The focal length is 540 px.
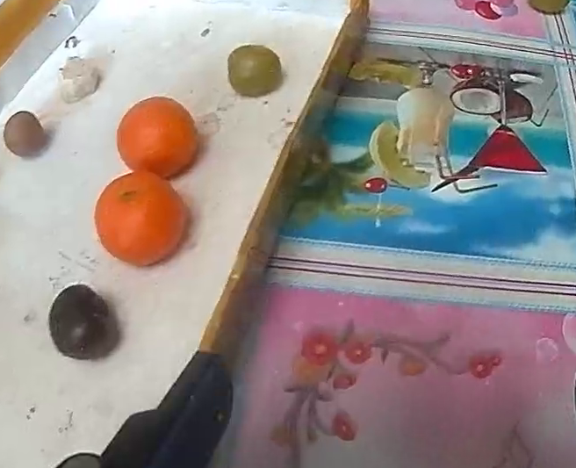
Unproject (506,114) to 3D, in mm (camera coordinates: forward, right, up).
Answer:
(238, 103, 57)

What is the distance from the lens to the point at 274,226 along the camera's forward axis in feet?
0.63

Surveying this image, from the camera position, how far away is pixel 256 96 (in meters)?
0.25

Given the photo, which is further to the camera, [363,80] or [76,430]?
[363,80]

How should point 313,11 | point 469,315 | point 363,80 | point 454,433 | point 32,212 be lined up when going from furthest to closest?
1. point 313,11
2. point 363,80
3. point 32,212
4. point 469,315
5. point 454,433

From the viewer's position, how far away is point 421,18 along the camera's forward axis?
0.935ft

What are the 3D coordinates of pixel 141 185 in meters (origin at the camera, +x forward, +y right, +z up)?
(0.194, -0.054, 0.017)

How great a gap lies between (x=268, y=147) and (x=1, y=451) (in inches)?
6.63

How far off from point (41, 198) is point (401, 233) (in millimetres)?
163

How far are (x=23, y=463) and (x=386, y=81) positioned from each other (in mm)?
233

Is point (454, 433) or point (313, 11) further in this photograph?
point (313, 11)

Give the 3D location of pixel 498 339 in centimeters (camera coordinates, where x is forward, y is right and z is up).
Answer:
(17.9, 7.3, -3.8)

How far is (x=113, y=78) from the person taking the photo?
0.27 meters

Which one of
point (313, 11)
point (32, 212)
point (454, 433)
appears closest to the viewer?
point (454, 433)

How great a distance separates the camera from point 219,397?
10.6 cm

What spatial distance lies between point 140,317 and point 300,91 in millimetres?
129

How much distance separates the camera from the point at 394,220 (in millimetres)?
211

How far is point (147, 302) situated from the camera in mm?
199

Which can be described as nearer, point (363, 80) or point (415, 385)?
point (415, 385)

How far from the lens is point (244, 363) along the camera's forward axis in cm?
18.4

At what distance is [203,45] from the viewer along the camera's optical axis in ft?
0.92

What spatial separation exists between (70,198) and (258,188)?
8.8 centimetres

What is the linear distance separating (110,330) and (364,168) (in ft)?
0.41
